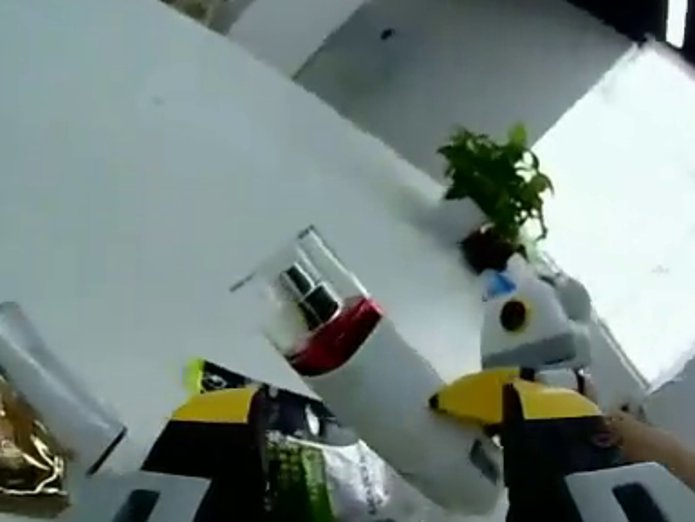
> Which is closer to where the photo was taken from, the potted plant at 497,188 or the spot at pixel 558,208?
That's the potted plant at 497,188.
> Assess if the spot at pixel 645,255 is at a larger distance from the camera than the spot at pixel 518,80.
Nope.
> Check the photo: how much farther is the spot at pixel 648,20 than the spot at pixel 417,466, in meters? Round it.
Around 1.5 metres, I think.
